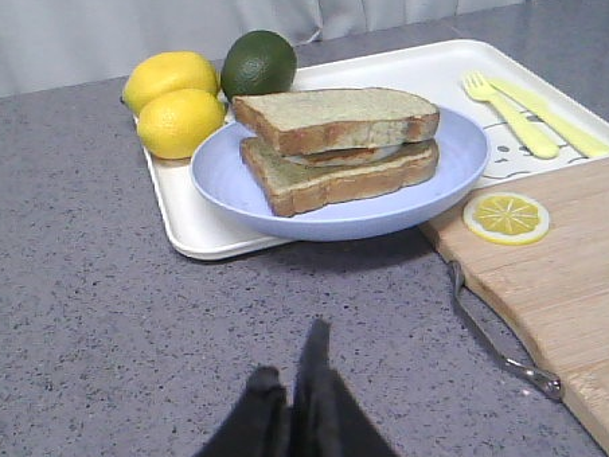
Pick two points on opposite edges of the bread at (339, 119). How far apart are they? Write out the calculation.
True size ≈ 13.8 cm
Edge pixels: (248, 127), (438, 112)
Size in the image = √((438 − 248)² + (127 − 112)²) = 191 px
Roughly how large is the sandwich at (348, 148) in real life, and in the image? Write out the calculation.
True size ≈ 15.0 cm
Edge pixels: (242, 157), (435, 142)
Size in the image = √((435 − 242)² + (157 − 142)²) = 194 px
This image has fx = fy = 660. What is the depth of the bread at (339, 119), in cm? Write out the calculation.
Depth = focal length × true size / size in the image = 660 × 13.8 / 191 = 47.7 cm
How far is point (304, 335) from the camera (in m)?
0.41
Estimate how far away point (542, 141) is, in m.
0.55
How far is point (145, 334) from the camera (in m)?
0.42
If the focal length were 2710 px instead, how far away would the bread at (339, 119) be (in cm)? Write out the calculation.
Depth = focal length × true size / size in the image = 2710 × 13.8 / 191 = 195.8 cm
